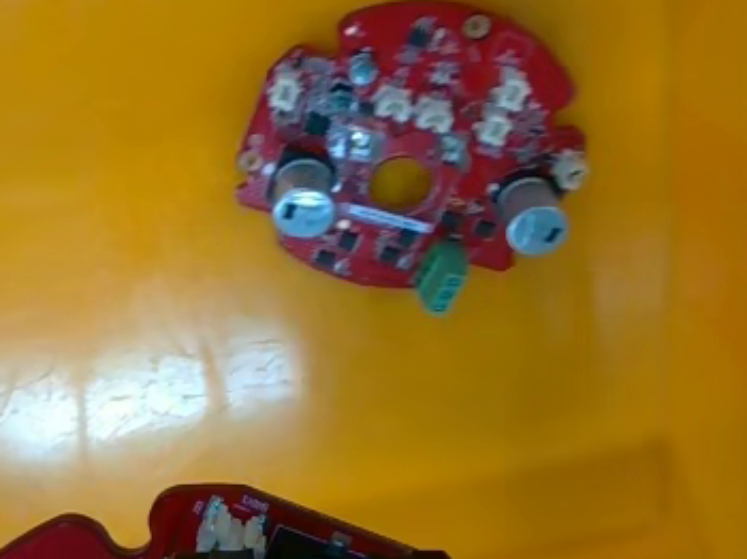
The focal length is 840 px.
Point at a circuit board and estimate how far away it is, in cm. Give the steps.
Pixel: (474, 105)
Edges: (244, 171), (553, 117)
Span in the image = sqrt((553 - 244)^2 + (171 - 117)^2) = 314 px
Physical span: about 8.4 cm
Depth = focal length * physical span / span in the image = 840 * 8.4 / 314 = 22.5 cm
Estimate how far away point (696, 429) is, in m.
0.272
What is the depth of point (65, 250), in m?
0.243
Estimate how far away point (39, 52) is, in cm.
21.7
